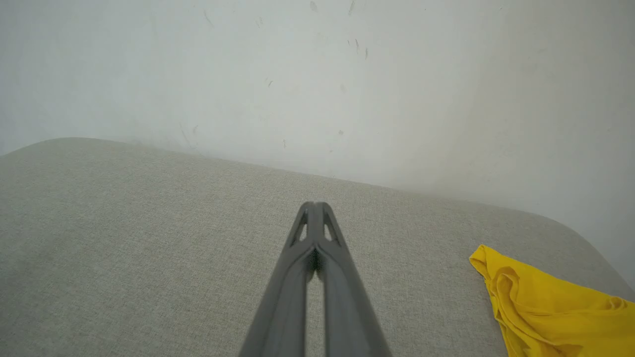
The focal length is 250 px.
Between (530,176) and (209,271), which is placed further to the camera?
(530,176)

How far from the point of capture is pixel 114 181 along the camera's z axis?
355mm

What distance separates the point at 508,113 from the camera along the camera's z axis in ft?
1.389

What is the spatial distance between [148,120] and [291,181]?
45.2cm

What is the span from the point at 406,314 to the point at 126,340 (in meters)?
0.235

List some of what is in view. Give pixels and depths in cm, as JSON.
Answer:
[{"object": "garment", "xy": [550, 308], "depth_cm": 20.9}]

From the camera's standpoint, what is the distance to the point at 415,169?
0.514 m

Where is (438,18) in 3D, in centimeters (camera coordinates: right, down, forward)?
(19.8, -25.8, 38.1)

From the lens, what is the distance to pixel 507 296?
0.738 feet

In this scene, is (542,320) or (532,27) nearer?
(542,320)

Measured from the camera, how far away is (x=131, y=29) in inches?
19.67

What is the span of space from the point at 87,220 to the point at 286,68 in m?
0.391

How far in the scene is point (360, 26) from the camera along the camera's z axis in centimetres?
41.2

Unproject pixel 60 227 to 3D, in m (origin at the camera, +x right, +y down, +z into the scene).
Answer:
(-0.297, 0.058, 0.271)

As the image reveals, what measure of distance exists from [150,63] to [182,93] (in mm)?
91

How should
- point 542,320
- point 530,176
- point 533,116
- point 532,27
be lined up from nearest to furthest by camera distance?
point 542,320
point 532,27
point 533,116
point 530,176

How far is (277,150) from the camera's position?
56.2 cm

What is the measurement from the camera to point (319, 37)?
43.4 centimetres
